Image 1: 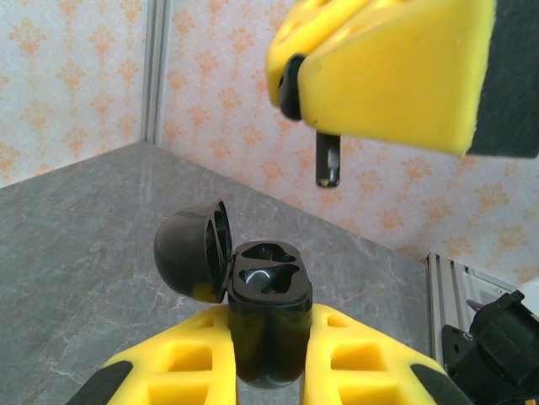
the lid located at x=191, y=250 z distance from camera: 71 millimeters
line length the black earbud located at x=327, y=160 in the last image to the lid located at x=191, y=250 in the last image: 39 millimeters
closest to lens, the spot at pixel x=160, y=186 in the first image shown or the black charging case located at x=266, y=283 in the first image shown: the black charging case located at x=266, y=283 in the first image shown
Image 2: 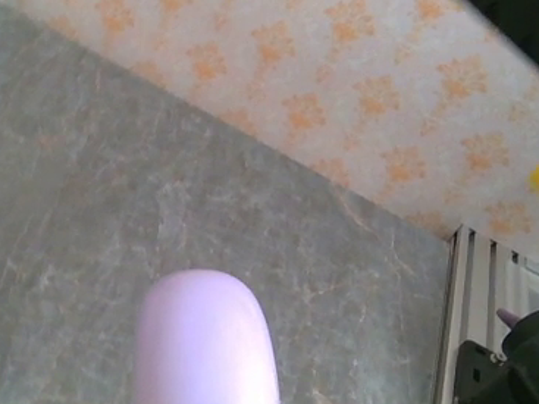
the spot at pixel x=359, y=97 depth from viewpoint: 728 millimeters
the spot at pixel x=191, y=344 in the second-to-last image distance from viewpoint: 69 millimeters
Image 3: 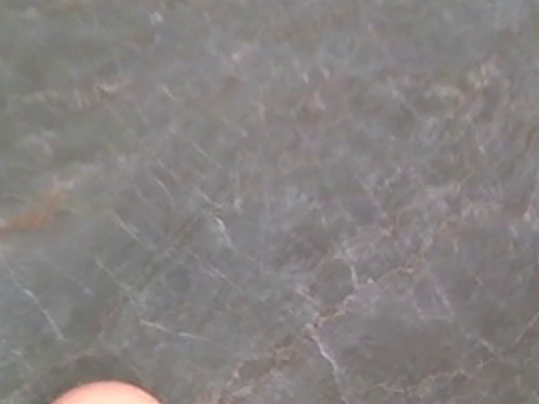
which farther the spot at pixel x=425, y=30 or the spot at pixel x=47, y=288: the spot at pixel x=425, y=30
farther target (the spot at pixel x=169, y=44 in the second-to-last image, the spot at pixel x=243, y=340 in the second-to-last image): the spot at pixel x=169, y=44 in the second-to-last image
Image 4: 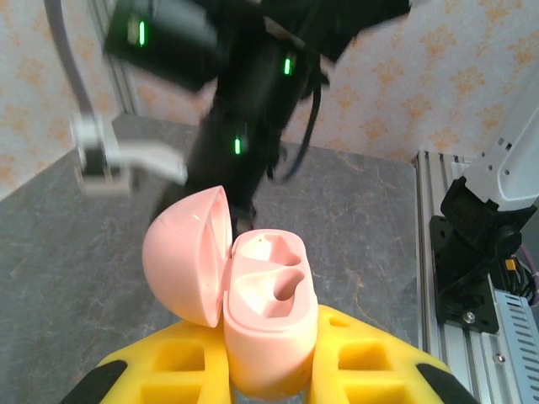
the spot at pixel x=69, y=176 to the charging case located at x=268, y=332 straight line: 692 millimeters
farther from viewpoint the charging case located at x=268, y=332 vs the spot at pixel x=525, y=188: the spot at pixel x=525, y=188
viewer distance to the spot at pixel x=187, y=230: 65 millimeters
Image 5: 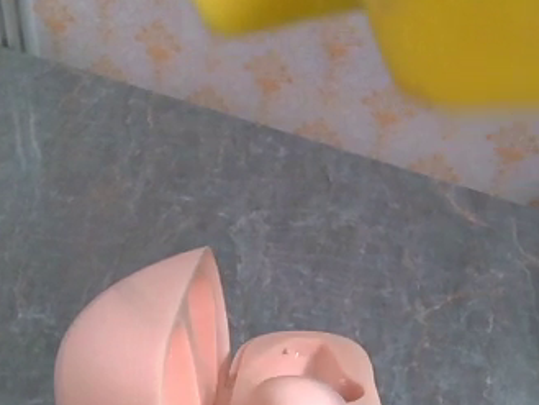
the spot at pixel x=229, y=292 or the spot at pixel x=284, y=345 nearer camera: the spot at pixel x=284, y=345
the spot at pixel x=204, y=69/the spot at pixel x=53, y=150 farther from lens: the spot at pixel x=204, y=69
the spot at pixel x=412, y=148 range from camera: 739 millimeters
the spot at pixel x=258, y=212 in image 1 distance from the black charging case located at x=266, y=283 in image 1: 584 millimeters
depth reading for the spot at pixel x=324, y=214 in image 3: 350 millimeters
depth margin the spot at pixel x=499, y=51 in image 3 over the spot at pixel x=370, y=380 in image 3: 117 millimeters
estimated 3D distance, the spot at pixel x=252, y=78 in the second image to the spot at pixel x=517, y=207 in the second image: 361 millimeters
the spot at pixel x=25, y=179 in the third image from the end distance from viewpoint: 301 millimeters
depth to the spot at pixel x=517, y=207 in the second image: 735 millimeters
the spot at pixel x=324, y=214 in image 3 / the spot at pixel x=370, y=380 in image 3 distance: 76 millimeters
